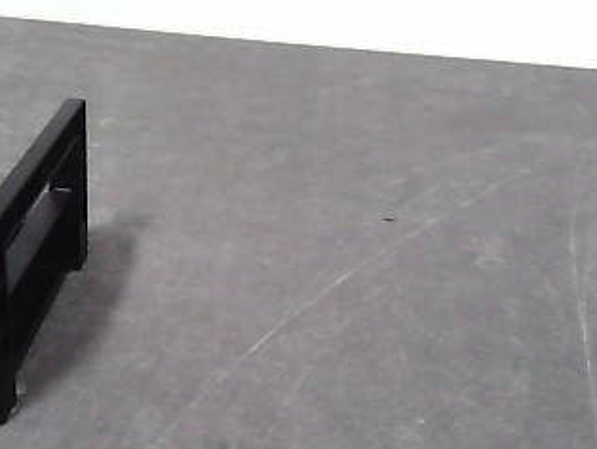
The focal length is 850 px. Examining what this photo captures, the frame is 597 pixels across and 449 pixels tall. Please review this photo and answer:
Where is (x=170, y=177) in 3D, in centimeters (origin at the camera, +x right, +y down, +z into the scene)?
(-7.1, -2.6, 47.5)

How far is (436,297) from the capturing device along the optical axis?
401 mm

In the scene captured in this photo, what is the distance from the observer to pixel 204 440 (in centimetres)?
29.7

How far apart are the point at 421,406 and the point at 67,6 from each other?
49.8cm

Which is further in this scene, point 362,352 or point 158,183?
point 158,183

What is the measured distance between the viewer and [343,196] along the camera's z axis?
1.570ft

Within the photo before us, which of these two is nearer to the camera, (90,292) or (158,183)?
(90,292)

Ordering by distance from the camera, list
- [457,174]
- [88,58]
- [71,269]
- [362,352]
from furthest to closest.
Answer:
[88,58] > [457,174] > [71,269] > [362,352]

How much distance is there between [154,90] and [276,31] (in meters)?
0.153

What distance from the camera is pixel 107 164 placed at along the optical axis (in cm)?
48.1

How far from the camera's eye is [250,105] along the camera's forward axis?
585 mm

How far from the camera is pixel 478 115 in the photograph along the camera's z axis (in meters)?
0.613

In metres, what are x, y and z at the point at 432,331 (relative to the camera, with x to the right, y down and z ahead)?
(0.057, 0.046, 0.375)

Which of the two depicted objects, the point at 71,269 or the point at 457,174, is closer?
the point at 71,269

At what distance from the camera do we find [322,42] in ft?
2.326

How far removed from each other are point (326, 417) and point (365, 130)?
283 millimetres

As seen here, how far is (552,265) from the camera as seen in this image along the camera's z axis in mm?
439

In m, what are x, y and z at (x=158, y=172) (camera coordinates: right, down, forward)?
(-0.079, -0.030, 0.481)

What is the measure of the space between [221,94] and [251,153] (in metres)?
0.097

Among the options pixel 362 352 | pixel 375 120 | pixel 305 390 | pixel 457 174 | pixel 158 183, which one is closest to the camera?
pixel 305 390

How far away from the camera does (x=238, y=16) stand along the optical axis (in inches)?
27.52

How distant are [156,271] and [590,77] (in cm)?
45.4

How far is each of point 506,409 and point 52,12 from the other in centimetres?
51.9
